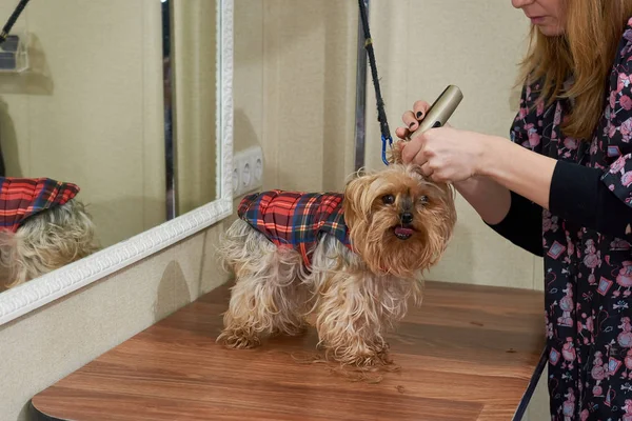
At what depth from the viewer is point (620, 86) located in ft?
4.13

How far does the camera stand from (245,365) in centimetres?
150

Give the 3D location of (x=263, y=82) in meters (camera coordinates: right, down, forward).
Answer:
(-0.12, -0.30, 2.12)

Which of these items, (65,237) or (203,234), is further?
(203,234)

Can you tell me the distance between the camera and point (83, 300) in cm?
146

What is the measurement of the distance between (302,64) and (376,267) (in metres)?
0.81

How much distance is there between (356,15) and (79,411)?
44.1 inches

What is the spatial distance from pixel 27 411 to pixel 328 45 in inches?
43.4

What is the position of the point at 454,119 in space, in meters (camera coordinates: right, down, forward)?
(0.31, -0.21, 2.02)

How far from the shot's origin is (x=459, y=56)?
1.99 metres

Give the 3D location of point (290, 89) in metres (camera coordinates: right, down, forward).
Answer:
(-0.06, -0.29, 2.12)

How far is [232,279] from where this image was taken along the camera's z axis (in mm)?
2055

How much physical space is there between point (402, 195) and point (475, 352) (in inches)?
14.4

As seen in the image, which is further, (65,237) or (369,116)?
(369,116)

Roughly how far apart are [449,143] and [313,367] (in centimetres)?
45

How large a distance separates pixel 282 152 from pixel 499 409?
1.01 m

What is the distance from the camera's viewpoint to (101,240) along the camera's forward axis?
1495 mm

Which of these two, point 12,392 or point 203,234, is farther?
point 203,234

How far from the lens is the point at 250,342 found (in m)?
1.59

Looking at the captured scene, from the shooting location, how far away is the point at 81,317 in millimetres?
1466

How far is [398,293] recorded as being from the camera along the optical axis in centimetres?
152
